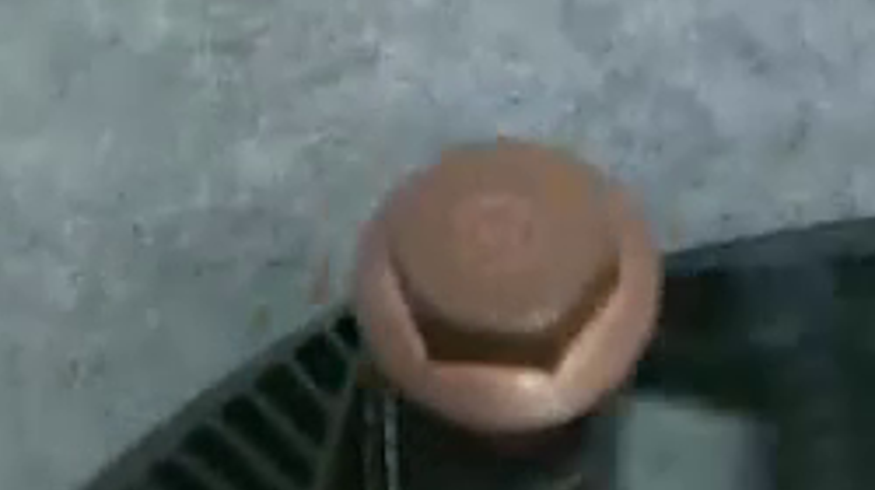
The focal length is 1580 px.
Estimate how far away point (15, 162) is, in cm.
31.9
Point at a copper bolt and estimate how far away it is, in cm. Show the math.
Location: (509, 264)
Opposite edges: (372, 220), (638, 353)
Size in the image = sqrt((638 - 372)^2 + (353 - 220)^2) = 297 px
Physical size ≈ 2.1 cm
Depth = focal length * physical size / size in the image = 1580 * 2.1 / 297 = 11.2 cm
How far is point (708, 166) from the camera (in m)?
0.383
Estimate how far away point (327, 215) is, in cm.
33.8
